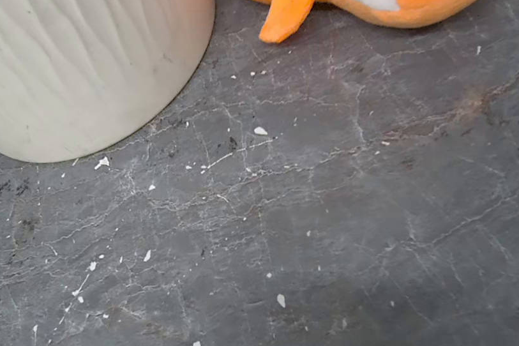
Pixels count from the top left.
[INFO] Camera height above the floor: 0.218m
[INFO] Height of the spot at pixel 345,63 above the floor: 0.000m
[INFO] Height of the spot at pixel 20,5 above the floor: 0.110m
